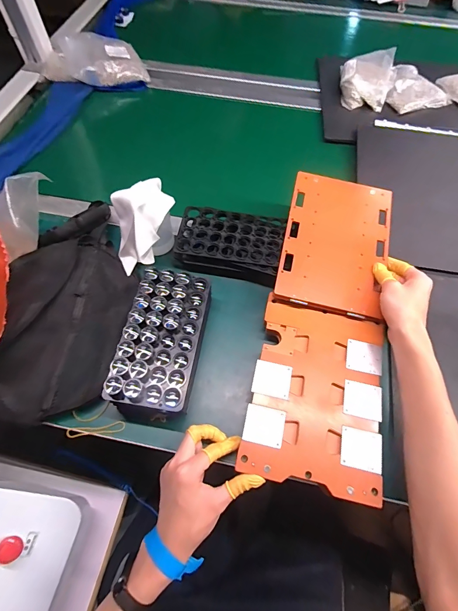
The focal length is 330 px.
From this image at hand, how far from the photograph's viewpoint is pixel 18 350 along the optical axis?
45.3cm

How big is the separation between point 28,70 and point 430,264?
1.073m

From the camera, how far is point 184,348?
43.5cm

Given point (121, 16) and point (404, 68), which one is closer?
point (404, 68)

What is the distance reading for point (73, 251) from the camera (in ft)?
1.732

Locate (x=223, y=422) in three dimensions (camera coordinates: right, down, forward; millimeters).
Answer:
(-7, 158, 439)

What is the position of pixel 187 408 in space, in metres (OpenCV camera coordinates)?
(-0.057, 0.140, 0.447)

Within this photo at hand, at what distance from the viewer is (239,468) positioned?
382 mm

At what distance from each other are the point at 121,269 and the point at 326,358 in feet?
1.142

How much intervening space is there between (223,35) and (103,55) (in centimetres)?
74.3

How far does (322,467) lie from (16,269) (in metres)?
0.520

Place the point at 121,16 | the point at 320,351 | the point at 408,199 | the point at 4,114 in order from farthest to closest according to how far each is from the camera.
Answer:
the point at 121,16 > the point at 4,114 > the point at 408,199 > the point at 320,351

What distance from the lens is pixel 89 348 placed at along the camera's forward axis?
48.4cm

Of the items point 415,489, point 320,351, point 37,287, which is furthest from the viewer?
point 37,287

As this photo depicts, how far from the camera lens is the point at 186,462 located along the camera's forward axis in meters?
0.375

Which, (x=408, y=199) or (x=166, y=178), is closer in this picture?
(x=408, y=199)

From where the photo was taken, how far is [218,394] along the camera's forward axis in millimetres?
460

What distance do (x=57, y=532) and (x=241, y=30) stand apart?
170.5cm

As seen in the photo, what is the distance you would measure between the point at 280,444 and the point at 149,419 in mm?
175

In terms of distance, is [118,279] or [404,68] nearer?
[118,279]

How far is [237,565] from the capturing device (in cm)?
54.8

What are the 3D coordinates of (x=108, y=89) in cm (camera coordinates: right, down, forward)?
(-29.3, -52.9, 79.7)

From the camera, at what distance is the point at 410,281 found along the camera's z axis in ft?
1.460
